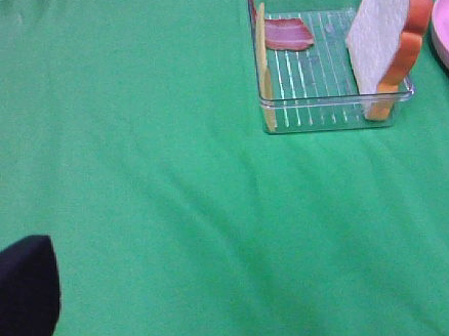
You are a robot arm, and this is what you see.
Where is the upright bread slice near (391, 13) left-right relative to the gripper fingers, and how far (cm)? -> The horizontal offset in the image from the tool tip to the upright bread slice near (391, 13) is 11.2 cm to the right.
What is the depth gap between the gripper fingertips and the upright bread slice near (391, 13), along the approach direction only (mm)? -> The forward offset of the upright bread slice near (391, 13) from the gripper's fingertips along the tool axis is 323 mm.
